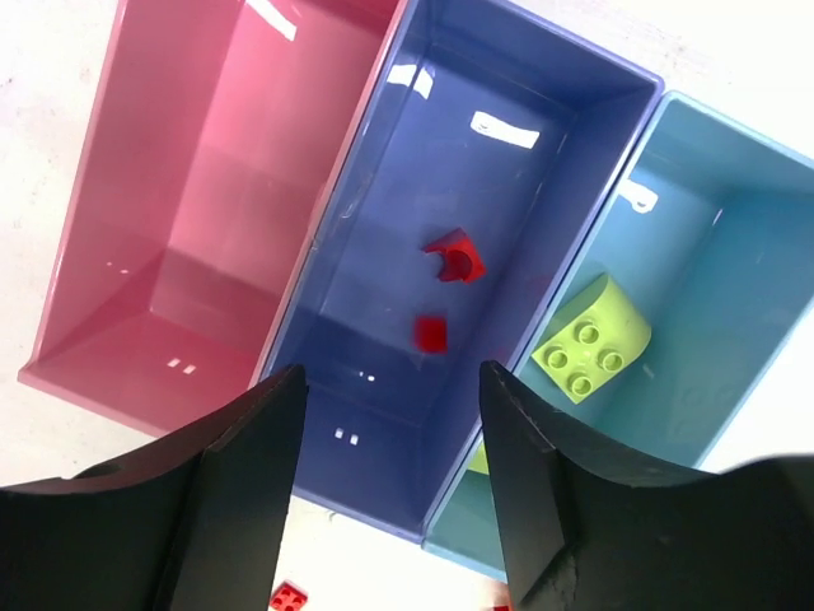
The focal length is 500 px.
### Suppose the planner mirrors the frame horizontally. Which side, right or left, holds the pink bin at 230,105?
right

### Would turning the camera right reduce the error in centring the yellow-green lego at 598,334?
yes

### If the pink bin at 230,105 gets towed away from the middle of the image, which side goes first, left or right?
left

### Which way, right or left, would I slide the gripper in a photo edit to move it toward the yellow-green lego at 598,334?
right

